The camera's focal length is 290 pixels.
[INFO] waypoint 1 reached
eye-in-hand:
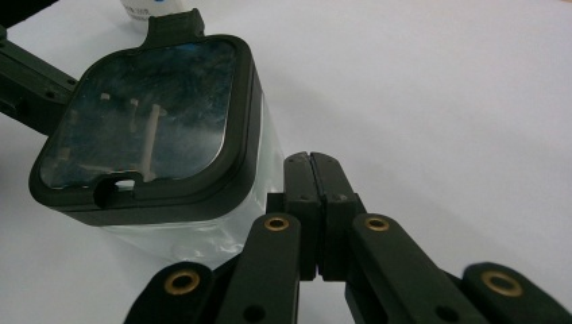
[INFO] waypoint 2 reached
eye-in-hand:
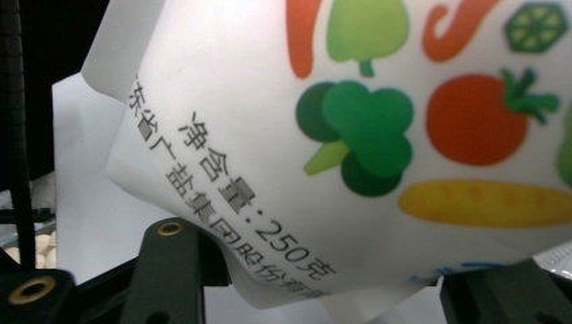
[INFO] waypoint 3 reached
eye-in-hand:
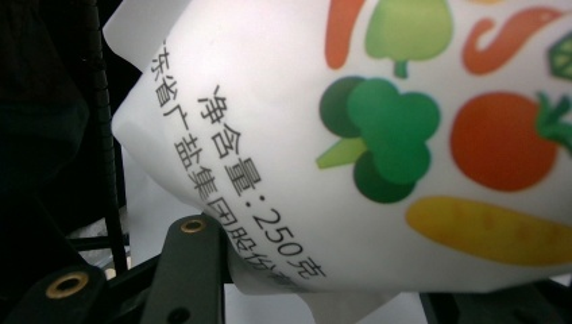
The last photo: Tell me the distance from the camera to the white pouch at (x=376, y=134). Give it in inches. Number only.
2.0
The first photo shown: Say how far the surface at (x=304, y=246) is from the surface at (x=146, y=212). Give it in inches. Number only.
2.0
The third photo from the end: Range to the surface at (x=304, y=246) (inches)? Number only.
3.1
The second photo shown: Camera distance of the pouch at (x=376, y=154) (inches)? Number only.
1.9
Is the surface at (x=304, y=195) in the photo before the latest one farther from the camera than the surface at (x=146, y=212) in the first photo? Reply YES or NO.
NO.
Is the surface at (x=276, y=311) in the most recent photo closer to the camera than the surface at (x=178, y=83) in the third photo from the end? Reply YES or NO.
NO.
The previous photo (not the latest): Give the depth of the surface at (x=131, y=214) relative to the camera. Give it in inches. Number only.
6.8
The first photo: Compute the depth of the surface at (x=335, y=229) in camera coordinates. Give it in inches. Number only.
3.0
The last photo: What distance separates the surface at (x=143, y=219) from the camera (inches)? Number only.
9.0
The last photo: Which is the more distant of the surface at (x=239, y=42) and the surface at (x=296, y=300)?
surface at (x=296, y=300)
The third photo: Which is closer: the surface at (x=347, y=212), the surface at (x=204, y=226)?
surface at (x=347, y=212)
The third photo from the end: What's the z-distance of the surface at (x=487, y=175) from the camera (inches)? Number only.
6.2
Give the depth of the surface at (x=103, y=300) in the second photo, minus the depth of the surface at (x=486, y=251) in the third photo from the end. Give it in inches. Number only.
-2.8
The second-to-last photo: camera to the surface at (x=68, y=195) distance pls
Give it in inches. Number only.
7.7
